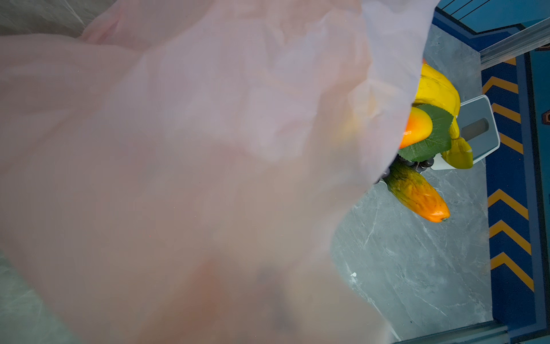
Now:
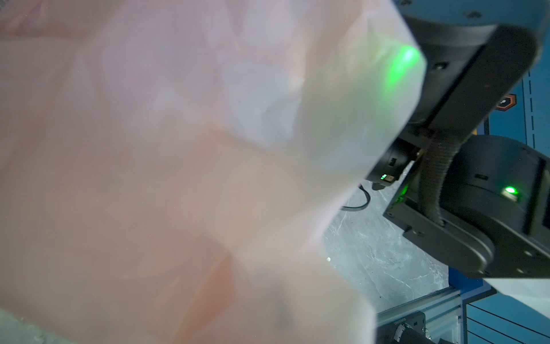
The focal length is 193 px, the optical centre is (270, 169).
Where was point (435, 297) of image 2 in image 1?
[477, 330]
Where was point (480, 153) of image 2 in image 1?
moved
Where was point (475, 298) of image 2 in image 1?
[525, 337]
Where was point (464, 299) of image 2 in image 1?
[513, 337]
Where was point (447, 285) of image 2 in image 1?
[490, 319]
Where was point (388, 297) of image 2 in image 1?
[420, 323]
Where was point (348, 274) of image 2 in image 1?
[375, 292]
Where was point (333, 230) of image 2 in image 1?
[360, 244]
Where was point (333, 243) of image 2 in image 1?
[359, 258]
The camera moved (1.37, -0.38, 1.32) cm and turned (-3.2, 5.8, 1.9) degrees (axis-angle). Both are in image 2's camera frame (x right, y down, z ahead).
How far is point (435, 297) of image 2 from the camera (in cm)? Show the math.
Same point in image 1: (477, 330)
Lens distortion: small, but non-square pixels can throw off triangulation
Depth ≈ 53.6 cm
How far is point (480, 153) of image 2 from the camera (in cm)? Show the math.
Same point in image 1: it moved, so can't triangulate
Depth ≈ 13.5 cm
